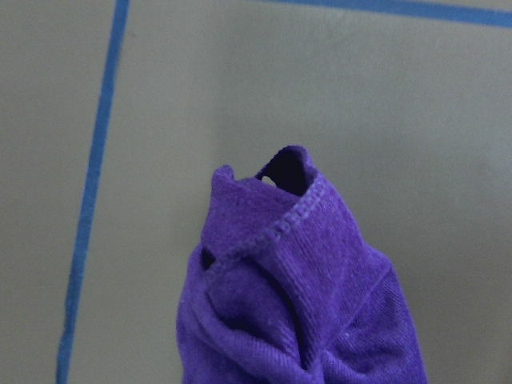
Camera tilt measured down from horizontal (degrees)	85
